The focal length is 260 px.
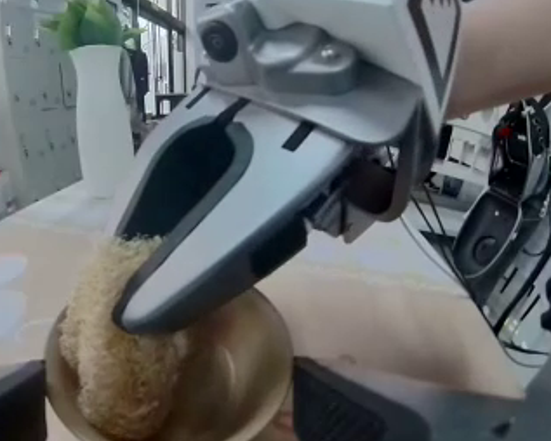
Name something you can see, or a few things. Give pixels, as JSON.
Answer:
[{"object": "golden-brown bowl", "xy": [209, 400]}, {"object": "scrubber", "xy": [117, 356]}]

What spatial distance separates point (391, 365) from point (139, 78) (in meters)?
4.006

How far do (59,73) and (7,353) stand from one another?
266.8cm

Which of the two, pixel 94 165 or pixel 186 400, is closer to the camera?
pixel 186 400

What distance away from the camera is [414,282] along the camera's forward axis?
0.272 meters

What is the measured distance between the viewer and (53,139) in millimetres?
1686

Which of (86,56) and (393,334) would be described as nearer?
(393,334)

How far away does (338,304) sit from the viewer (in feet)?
0.733

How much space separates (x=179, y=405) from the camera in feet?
0.356

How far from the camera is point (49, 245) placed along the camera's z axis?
0.701 ft

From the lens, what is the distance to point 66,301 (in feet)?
0.518

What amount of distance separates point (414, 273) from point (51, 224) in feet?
1.440

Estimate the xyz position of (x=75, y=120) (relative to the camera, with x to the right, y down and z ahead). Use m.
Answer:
(-1.831, -1.029, 1.930)

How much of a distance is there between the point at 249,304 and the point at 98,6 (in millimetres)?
393

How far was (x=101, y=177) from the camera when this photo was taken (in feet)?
1.104

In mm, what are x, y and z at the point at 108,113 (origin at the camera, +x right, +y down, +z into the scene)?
(-233, -166, 316)

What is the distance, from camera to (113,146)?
337 mm

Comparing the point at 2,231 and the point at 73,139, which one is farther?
the point at 73,139
